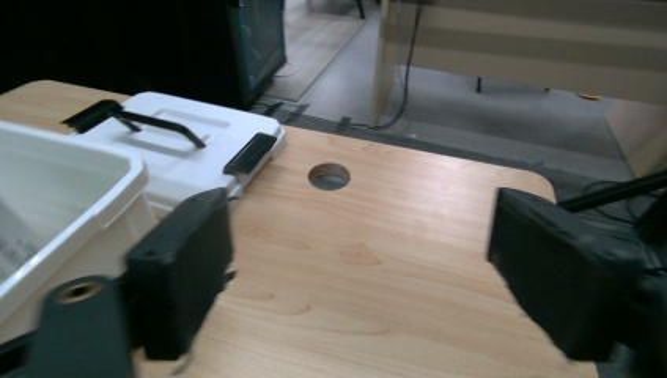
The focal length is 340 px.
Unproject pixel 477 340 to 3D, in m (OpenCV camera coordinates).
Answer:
(0.111, 0.115, 0.260)

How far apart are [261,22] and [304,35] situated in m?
0.881

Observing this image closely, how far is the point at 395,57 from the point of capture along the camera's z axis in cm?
140.4

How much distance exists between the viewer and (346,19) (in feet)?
8.791

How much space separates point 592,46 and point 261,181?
132.0cm

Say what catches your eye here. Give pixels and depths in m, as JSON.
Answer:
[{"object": "bin", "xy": [71, 205], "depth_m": 0.262}, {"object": "lid", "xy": [181, 142], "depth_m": 0.388}]

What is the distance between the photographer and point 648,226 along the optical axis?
3.605 feet

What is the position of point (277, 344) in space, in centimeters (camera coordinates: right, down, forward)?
(-4.1, 11.6, 25.6)

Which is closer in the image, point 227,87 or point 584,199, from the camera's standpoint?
point 584,199

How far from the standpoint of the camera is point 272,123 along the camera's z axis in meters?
0.423

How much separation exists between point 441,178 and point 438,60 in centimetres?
111.8

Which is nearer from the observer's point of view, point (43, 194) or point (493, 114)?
point (43, 194)

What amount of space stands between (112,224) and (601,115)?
2.176 m

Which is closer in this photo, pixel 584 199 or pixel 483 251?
pixel 483 251

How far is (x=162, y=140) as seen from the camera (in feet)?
1.279

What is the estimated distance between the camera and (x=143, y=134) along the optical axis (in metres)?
0.400

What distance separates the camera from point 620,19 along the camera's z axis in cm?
108.4

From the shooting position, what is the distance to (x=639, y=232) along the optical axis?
113.1 centimetres
